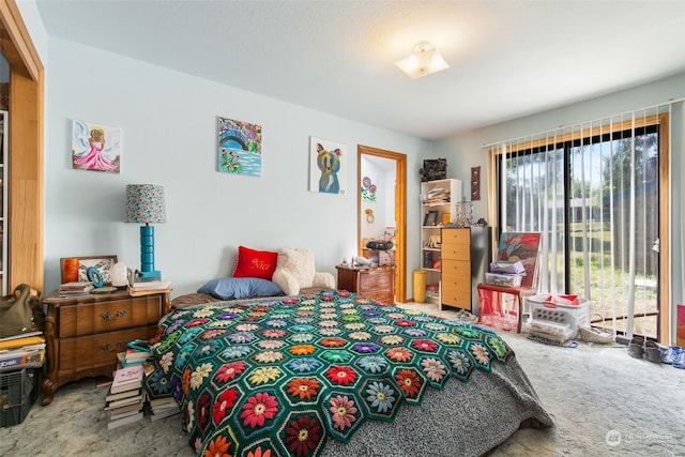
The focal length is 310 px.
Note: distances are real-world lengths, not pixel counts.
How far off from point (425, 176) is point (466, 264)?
1.53m

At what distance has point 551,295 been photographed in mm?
3547

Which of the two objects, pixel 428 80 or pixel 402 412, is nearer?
pixel 402 412

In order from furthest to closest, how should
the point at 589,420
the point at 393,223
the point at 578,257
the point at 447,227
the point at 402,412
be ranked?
the point at 393,223 → the point at 447,227 → the point at 578,257 → the point at 589,420 → the point at 402,412

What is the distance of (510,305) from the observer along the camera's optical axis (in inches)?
147

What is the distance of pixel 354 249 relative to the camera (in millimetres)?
4234

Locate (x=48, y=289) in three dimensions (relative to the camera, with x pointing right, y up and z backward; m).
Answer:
(-2.27, -0.47, -2.42)

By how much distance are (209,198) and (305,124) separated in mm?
1460

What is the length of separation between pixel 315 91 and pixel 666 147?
3.49 meters

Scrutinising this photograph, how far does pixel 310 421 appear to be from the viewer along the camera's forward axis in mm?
1042

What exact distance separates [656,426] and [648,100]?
9.85 feet

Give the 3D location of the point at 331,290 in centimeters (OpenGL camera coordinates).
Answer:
(-11, -61, -307)

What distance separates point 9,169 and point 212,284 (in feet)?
5.17

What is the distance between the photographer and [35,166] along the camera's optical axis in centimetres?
221

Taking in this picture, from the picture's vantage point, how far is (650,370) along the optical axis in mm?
2521

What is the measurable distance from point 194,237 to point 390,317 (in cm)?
204

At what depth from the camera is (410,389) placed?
4.22 ft

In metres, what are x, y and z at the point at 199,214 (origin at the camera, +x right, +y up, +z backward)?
(-1.38, 0.13, -3.04)

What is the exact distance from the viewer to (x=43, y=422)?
1776 mm

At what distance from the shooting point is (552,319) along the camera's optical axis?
130 inches

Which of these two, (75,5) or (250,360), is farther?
(75,5)

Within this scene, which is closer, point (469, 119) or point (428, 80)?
point (428, 80)

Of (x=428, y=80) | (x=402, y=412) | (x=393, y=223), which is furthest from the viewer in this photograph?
(x=393, y=223)
